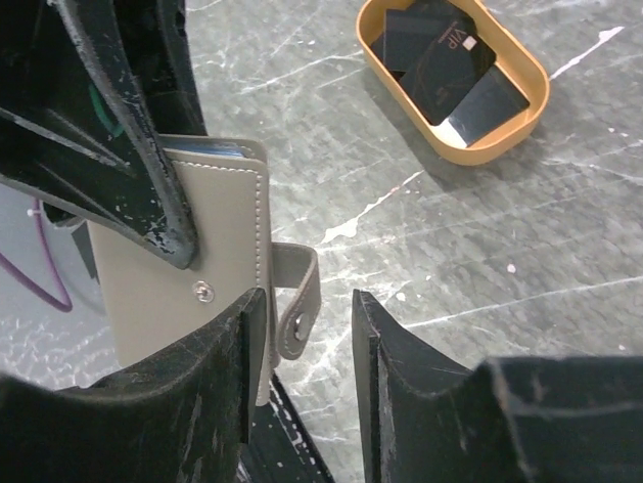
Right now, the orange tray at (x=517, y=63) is 340 mm from the gripper tips.
